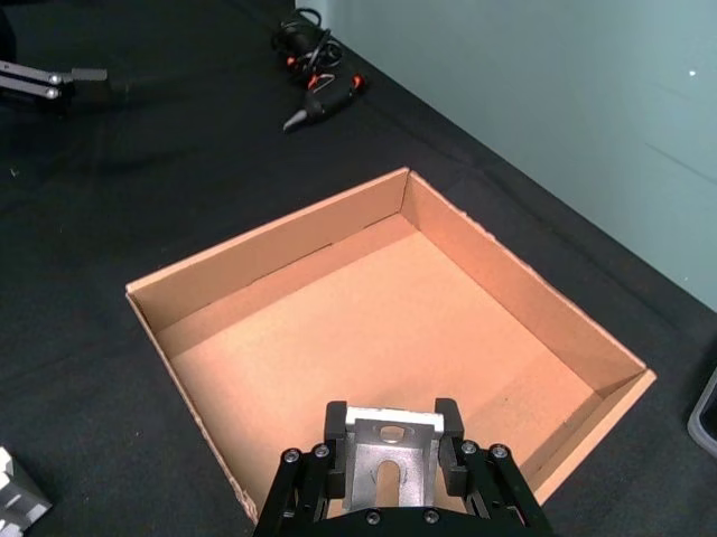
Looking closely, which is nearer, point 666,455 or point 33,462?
point 33,462

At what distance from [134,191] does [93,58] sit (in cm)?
21.9

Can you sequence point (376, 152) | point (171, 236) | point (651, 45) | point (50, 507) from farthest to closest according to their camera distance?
point (651, 45)
point (376, 152)
point (171, 236)
point (50, 507)

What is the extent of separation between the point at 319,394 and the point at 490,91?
25.15 inches

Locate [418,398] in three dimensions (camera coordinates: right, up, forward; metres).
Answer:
(0.034, -0.073, 0.248)

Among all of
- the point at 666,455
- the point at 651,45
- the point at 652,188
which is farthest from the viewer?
the point at 652,188

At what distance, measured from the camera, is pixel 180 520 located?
198 mm

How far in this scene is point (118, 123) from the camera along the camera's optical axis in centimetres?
38.1

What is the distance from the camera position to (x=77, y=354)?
244 millimetres

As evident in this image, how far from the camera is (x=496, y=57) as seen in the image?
680mm

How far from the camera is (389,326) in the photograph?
277mm

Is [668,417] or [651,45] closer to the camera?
[668,417]

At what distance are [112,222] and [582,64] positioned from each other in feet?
1.94

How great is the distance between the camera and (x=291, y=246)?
28.9 centimetres

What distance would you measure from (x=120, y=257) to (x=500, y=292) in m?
0.25

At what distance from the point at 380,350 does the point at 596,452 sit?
132 millimetres

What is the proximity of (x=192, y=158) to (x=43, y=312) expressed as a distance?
0.542 ft

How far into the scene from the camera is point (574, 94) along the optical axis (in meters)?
0.60

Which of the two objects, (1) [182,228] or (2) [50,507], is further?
(1) [182,228]

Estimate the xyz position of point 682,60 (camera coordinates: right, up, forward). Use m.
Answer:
(0.364, 0.234, 0.490)

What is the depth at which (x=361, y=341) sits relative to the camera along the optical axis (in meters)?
0.27

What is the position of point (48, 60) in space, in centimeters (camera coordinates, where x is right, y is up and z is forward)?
(-30.6, 20.7, 43.3)

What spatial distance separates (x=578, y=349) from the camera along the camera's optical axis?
0.863ft
